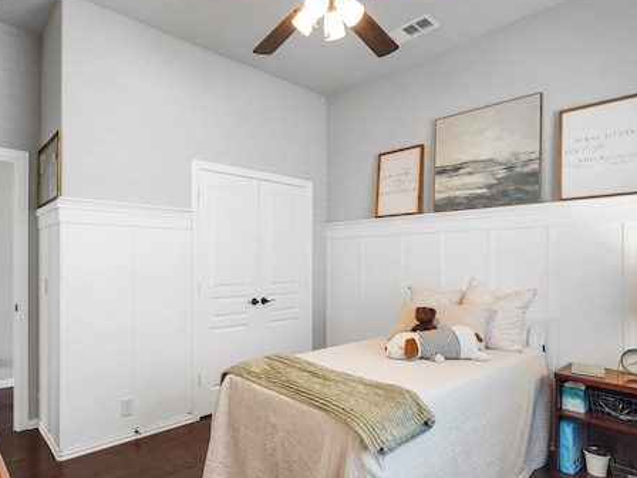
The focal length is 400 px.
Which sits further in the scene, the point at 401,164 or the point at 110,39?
the point at 401,164

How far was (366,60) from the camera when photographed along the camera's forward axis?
12.2 feet

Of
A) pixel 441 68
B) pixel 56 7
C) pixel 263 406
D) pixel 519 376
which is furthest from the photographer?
pixel 441 68

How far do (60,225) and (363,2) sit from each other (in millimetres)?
2560

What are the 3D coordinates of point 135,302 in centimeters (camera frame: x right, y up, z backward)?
(-137, -48, -291)

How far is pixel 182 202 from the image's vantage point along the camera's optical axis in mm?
3244

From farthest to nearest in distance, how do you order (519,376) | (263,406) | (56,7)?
(56,7), (519,376), (263,406)

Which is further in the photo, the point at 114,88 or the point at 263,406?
the point at 114,88

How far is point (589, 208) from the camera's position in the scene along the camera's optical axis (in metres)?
2.68

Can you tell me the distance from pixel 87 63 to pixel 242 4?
1149 millimetres

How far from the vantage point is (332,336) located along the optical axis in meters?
4.19

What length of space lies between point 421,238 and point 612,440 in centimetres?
183

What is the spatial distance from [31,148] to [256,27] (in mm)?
1992

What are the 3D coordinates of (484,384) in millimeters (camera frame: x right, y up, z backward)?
(823, -733, -2019)

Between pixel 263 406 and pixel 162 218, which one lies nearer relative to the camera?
pixel 263 406

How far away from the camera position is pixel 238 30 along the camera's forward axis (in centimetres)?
322

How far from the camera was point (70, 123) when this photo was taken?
266 cm

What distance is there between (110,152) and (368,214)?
2.33m

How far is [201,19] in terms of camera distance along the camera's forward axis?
3056 mm

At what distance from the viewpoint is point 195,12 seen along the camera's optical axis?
2.97 meters

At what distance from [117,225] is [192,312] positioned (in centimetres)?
91

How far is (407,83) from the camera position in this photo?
379 cm

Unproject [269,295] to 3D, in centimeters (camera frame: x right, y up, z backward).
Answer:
(-48, -55, -381)
